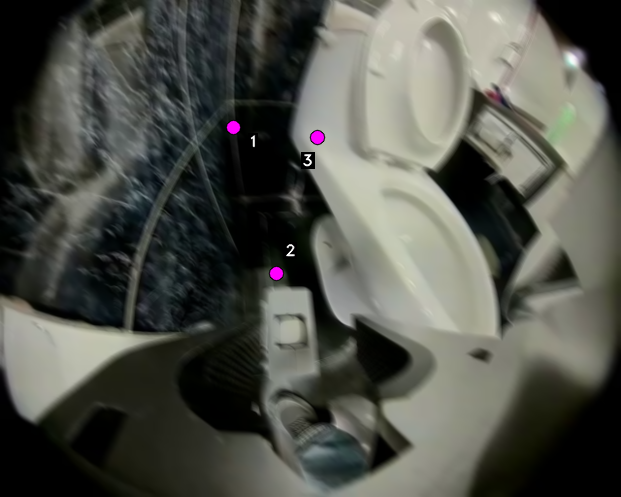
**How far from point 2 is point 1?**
53.4 cm

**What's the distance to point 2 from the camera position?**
53.4 cm

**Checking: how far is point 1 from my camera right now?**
37.4 cm

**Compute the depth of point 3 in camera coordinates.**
29.0 cm

